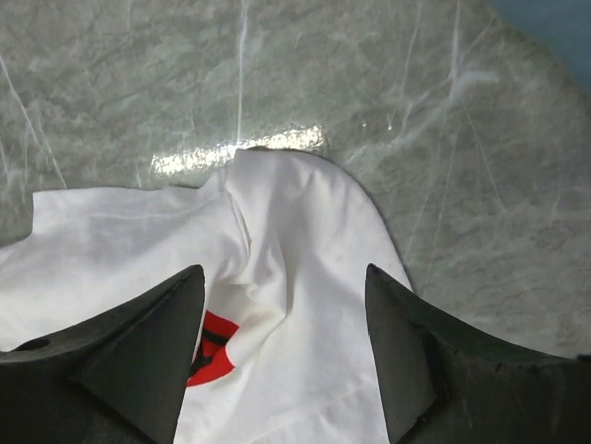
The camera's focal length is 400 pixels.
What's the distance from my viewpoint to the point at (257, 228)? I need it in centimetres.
22.6 centimetres.
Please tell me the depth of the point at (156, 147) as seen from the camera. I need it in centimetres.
26.0 centimetres.
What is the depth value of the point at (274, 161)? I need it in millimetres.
238 millimetres.
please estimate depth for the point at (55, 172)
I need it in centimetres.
29.0 centimetres.
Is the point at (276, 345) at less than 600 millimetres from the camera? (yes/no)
Yes.
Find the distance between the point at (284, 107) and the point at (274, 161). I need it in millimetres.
32 millimetres.
